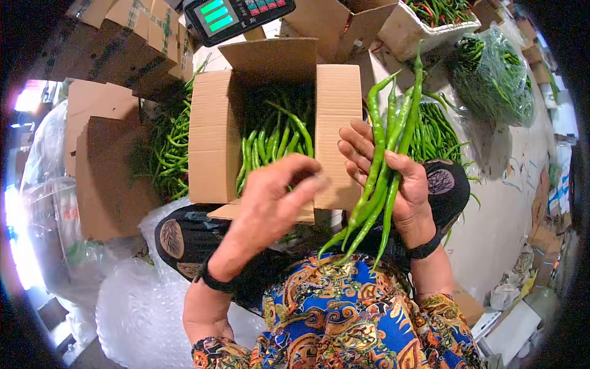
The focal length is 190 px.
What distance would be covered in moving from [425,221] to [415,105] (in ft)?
0.554

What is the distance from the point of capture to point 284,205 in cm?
19.5

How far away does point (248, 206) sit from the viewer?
187 mm

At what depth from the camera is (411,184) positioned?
0.209 m

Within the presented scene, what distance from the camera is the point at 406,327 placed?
0.549 feet

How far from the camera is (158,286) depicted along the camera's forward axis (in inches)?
20.05

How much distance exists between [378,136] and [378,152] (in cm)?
2.0

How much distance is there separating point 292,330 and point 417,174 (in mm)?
282

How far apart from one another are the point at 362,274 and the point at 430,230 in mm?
158

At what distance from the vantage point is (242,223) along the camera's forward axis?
7.39 inches

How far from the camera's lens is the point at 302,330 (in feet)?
0.724

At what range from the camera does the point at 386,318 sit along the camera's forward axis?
0.200 m

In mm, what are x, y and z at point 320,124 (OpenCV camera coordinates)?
(46, -116, 333)

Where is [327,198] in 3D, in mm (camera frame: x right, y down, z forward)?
(60, 21, 351)

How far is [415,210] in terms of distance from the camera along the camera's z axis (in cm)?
22.9

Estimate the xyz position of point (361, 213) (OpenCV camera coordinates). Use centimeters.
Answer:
(8.6, 3.4, 23.5)
